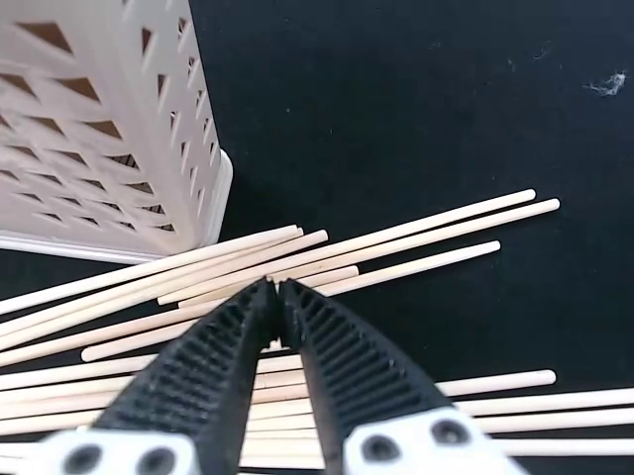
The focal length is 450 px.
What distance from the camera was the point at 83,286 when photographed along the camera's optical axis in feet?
0.673

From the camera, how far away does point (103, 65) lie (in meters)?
0.113

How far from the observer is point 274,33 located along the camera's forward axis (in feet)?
0.941

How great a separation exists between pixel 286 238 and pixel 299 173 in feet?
0.136

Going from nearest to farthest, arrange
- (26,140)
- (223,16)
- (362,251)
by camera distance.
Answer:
(26,140), (362,251), (223,16)

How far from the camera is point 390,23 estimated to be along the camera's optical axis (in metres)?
0.289

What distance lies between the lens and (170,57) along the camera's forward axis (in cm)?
14.4

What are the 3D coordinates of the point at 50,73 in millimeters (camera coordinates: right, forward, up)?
(-65, 113, 39)

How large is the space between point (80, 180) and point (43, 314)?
3.09 inches

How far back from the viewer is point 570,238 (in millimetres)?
214

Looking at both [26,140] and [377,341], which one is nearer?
[377,341]

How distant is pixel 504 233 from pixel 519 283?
0.026 metres

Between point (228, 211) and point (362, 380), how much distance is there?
0.149m

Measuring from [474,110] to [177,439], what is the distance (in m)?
0.234

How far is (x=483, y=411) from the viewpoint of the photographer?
17.9 centimetres

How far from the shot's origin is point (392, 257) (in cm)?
21.2

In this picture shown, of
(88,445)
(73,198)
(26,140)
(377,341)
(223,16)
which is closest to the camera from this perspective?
(88,445)

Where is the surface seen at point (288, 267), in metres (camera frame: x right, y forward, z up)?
(-0.010, 0.208, -0.017)

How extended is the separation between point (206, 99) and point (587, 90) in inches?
8.44

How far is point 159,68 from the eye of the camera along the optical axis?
5.38 inches

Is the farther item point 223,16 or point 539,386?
point 223,16

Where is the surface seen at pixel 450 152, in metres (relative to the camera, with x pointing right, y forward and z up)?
(0.074, 0.240, 0.042)

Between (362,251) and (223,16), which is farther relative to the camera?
(223,16)
